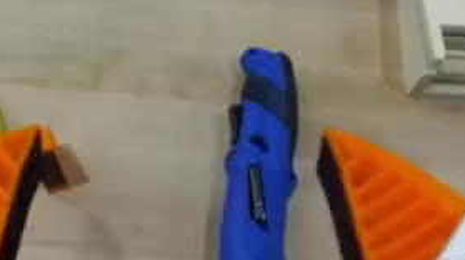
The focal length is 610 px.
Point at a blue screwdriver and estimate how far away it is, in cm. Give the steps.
Location: (262, 179)
Endpoints: (226, 190), (290, 194)
Size in pixels = √((290 - 226)² + (194 - 190)²) = 64 px
Physical size ≈ 4.7 cm
Distance = focal length · physical size / size in pixels = 610 · 4.7 / 64 = 44.8 cm
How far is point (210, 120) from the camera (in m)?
0.513
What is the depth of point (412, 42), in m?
0.517
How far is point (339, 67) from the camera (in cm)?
53.5
